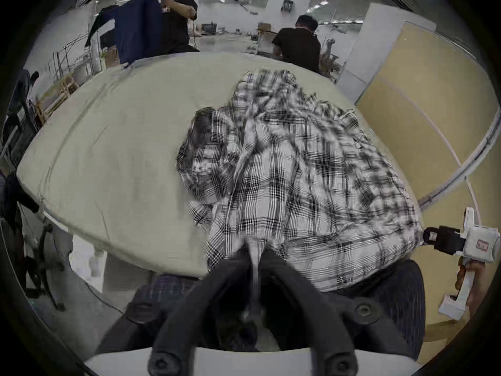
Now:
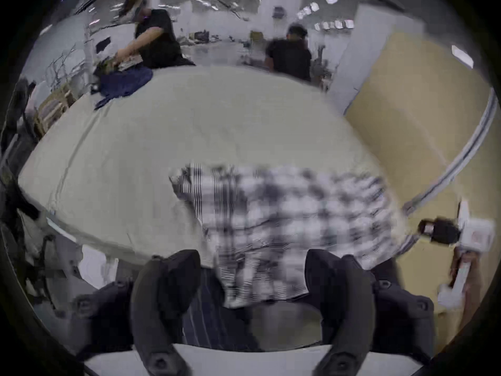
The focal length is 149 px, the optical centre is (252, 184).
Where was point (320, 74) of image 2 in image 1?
[328, 68]
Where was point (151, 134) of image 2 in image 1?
[143, 113]
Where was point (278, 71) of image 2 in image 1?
[286, 61]
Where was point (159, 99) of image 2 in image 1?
[157, 80]
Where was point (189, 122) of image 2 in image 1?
[186, 100]
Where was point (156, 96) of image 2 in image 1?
[154, 78]
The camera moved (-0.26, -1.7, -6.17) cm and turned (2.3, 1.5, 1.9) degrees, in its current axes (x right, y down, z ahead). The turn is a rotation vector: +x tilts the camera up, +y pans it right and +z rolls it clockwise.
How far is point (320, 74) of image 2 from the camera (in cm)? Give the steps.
Same point in image 1: (328, 68)
Lens distortion: too large to triangulate
Depth by eye ≈ 286.6 cm
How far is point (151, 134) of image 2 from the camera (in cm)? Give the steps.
Same point in image 1: (143, 113)
Lens distortion: too large to triangulate
Depth by eye ≈ 33.5 cm
